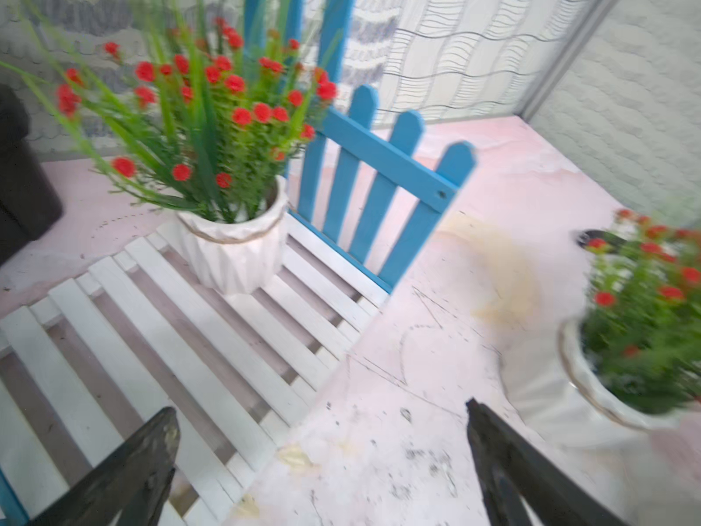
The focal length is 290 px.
**Along the viewing direction, how far away is pixel (633, 160)? Tell me briefly.**
Pixel (633, 160) is at a depth of 56.2 cm.

**How distant is pixel (471, 360) from pixel (42, 299)? Tell me briefly.**
The direct distance between pixel (42, 299) and pixel (471, 360) works out to 37.5 cm.

**Work out how far pixel (599, 428) is from the camera's viewpoint. Tell me briefly.**
Pixel (599, 428) lies at roughly 23.4 cm from the camera.

**i need the depth for pixel (471, 360)
Tell me briefly.**
Looking through the camera, pixel (471, 360) is about 29.9 cm away.

**how far is pixel (33, 354) from pixel (602, 140) in real life
Tell me briefly.**
From pixel (602, 140) to pixel (33, 354) it is 85.0 cm.

**pixel (602, 140) vs pixel (558, 359), which is further away
Tell me briefly.**
Comparing pixel (558, 359) and pixel (602, 140), the more distant object is pixel (602, 140).

**Camera-to-pixel (42, 299) range? Tell me briefly.**
The camera is separated from pixel (42, 299) by 21.1 cm.

